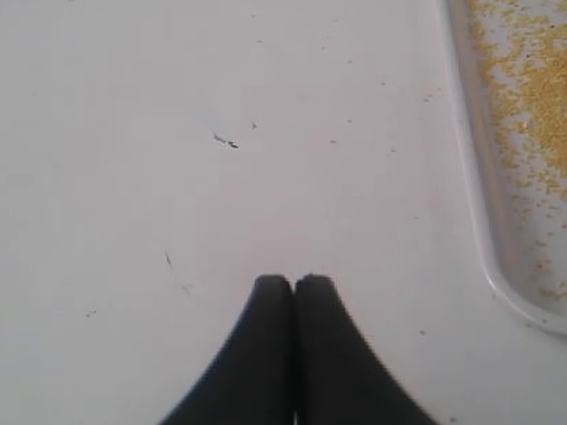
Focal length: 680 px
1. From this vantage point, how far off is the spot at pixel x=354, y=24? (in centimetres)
Estimated at 37.5 cm.
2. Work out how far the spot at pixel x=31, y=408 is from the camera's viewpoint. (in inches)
That's 9.4 in.
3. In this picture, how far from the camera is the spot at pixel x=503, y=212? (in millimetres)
286 mm.
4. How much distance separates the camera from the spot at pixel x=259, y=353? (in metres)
0.091 m.
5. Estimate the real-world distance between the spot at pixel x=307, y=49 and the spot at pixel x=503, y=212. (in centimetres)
~14.0 cm
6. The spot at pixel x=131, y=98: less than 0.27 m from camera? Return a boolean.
false
